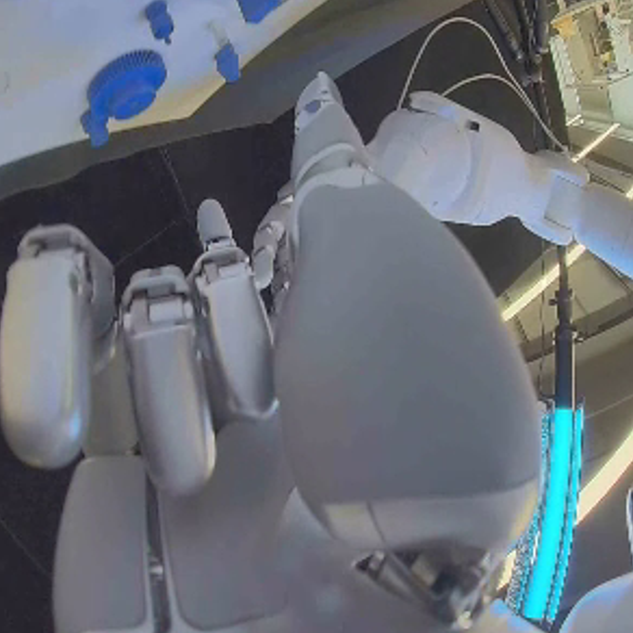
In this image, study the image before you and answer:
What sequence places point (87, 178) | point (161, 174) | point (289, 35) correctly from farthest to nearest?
point (161, 174) → point (87, 178) → point (289, 35)

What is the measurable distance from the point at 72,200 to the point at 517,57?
116.6cm

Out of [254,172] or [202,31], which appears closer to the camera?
[202,31]

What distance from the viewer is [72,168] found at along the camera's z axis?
228mm

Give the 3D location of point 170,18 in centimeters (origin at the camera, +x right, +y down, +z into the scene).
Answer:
(-8.5, -13.1, 11.4)

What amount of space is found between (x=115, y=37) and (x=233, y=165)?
0.866 meters

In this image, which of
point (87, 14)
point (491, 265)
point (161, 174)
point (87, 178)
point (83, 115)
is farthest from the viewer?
point (491, 265)

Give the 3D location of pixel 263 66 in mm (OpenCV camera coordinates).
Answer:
(-66, -246, 299)

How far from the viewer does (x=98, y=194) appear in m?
0.649

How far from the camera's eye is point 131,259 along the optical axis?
0.730m

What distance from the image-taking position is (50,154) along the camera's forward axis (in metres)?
0.173

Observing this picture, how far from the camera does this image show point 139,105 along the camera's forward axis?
168 mm

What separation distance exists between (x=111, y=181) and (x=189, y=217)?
294 millimetres

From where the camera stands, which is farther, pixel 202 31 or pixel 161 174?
pixel 161 174

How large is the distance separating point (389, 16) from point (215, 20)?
0.308 metres

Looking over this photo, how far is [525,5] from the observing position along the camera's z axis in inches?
16.47

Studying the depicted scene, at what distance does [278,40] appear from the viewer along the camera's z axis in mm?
246

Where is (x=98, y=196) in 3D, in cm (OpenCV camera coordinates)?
(-61.7, -24.1, 64.9)

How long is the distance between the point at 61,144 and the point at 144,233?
68.8cm

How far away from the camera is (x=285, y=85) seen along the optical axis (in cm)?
43.8

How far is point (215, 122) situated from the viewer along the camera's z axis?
0.424 meters

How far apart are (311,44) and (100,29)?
0.943 ft

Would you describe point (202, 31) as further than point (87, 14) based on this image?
Yes
